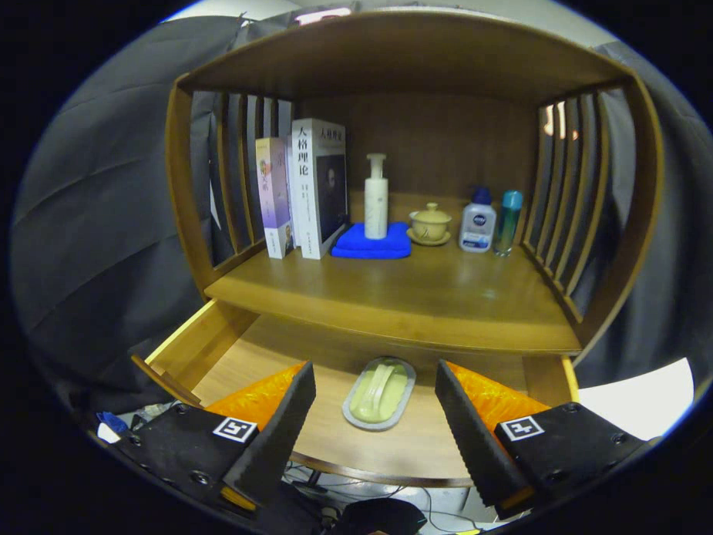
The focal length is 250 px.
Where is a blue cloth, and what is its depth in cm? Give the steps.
Pixel: (374, 244)
Edges: (335, 242), (410, 240)
Span in pixels = sqrt((410 - 335)^2 + (242 - 240)^2) = 75 px
Actual span: about 12.9 cm
Depth = focal length * actual span / span in pixels = 250 * 12.9 / 75 = 43.0 cm
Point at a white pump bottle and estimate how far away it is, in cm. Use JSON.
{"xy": [375, 196], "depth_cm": 43.0}
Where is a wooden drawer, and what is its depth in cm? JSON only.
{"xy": [212, 342], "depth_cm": 31.0}
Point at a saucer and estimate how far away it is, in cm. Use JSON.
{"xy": [438, 243], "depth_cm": 45.6}
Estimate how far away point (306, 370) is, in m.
0.128
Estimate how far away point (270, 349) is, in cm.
36.1
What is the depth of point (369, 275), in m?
0.370
